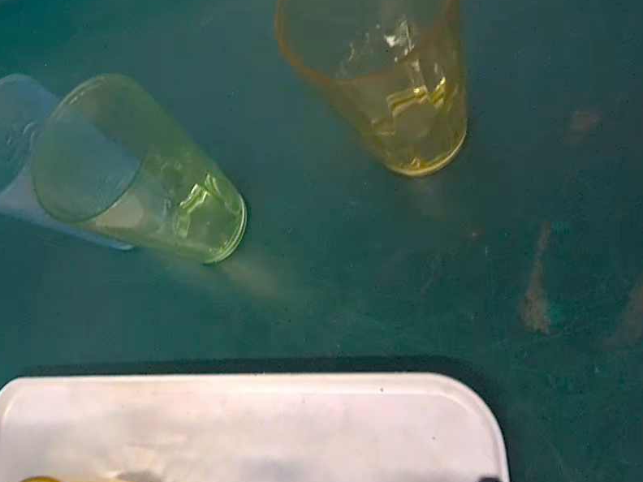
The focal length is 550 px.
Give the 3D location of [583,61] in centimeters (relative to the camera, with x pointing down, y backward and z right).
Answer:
(-10.1, -34.8, 15.0)

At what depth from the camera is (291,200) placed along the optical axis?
15.37 inches

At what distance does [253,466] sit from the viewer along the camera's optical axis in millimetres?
349

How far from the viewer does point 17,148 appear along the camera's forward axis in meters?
0.311

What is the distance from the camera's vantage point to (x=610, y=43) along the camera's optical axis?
346 millimetres

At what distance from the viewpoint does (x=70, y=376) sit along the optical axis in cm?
41.7

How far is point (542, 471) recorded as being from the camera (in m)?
0.306

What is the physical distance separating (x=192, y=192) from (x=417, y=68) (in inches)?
5.89

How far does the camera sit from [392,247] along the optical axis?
1.176 ft

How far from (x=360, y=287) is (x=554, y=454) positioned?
0.418 feet

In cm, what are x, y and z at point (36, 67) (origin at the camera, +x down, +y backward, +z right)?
(-17.3, -53.1, -30.4)

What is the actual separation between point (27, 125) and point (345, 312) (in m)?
0.229

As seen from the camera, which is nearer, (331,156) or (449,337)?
(449,337)

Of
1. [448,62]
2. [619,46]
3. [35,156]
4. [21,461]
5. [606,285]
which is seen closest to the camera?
[448,62]

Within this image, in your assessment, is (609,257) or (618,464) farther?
(609,257)

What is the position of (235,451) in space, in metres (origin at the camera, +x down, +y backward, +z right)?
(0.124, -0.355, -0.058)

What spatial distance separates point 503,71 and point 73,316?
0.360 meters

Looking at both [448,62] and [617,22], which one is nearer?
[448,62]

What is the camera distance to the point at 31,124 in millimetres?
312

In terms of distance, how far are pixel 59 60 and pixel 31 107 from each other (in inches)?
9.65

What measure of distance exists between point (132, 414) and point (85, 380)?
0.156 feet

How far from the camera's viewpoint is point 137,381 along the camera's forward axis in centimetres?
39.0

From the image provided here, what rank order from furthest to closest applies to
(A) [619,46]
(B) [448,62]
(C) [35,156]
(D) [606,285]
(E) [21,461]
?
(E) [21,461] > (A) [619,46] > (D) [606,285] > (C) [35,156] > (B) [448,62]
